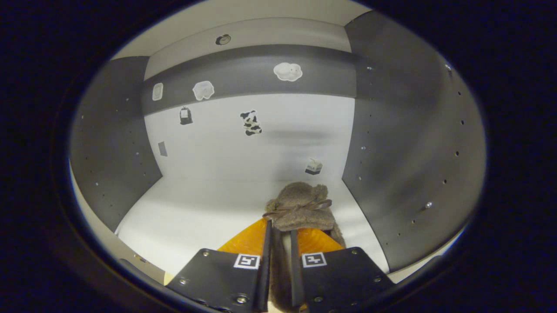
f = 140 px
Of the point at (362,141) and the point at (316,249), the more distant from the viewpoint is the point at (362,141).
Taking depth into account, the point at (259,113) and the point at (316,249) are 9.6 inches apart.
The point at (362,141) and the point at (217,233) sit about 12.2 inches from each other.
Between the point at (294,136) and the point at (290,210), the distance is 6.8 inches.
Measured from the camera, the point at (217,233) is 7.2 inches away.
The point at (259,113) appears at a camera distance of 9.6 inches.
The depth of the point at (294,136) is 10.5 inches.
